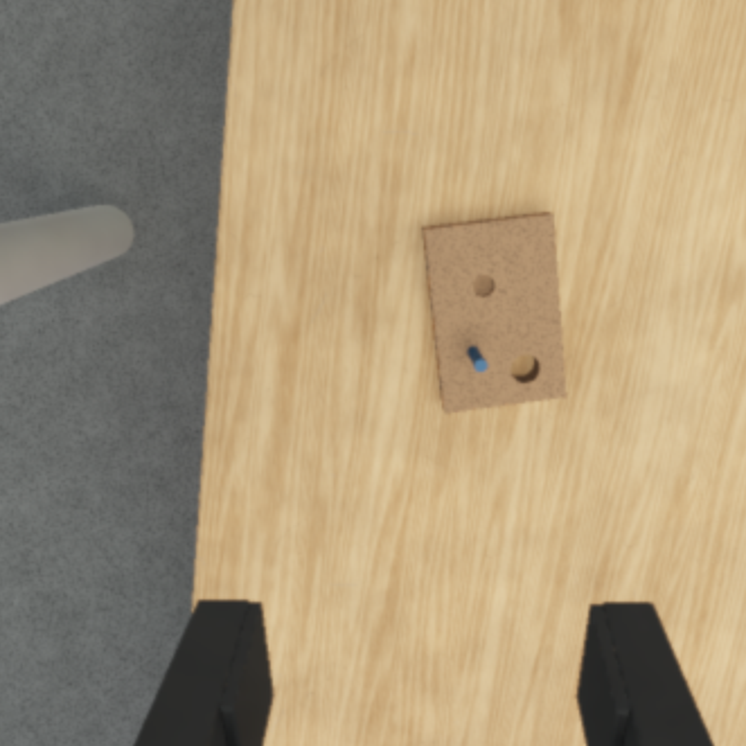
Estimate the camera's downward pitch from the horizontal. 73 deg
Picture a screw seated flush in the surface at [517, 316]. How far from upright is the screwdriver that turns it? 0 deg
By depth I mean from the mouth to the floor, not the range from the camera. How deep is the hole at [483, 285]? 7 millimetres
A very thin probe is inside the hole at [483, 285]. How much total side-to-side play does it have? 14 millimetres
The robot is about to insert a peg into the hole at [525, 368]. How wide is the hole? 19 millimetres
